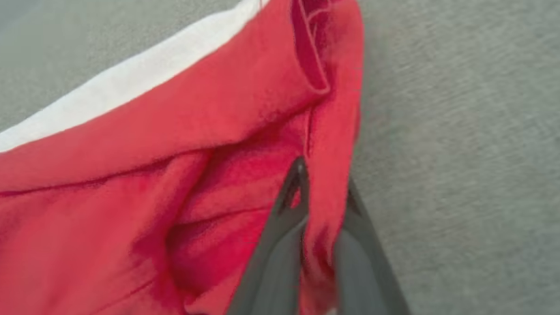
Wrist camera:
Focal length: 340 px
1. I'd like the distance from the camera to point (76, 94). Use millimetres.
It's about 198mm away.
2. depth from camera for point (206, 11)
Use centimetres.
The camera is 18.4cm from point (206, 11).
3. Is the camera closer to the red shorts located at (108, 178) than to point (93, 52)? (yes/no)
yes
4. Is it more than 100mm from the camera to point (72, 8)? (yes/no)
yes
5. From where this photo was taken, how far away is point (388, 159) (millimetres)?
122mm.
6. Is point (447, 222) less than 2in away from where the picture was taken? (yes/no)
no
